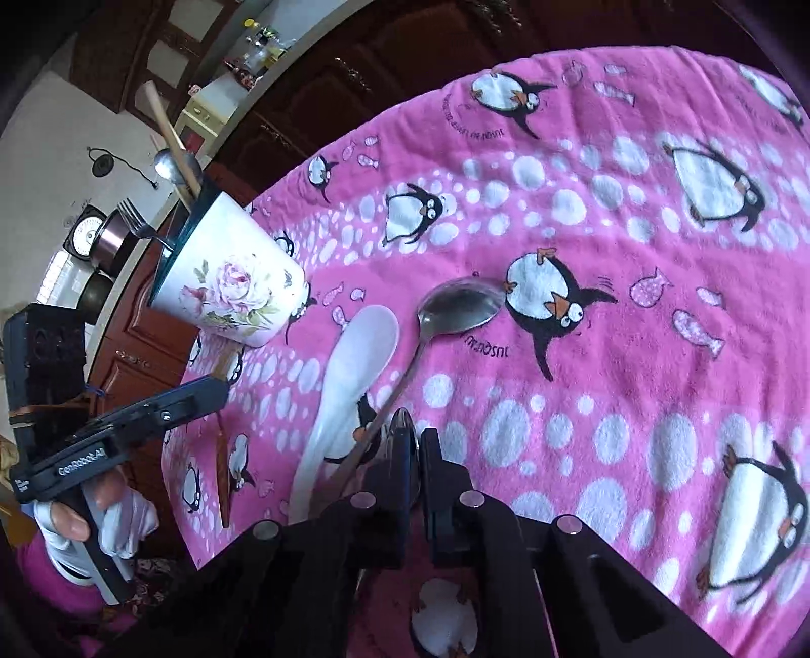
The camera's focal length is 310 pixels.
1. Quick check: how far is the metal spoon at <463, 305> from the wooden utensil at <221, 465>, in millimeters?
226
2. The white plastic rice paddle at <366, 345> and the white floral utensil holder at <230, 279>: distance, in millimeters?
130
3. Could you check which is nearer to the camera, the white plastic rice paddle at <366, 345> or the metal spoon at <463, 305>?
metal spoon
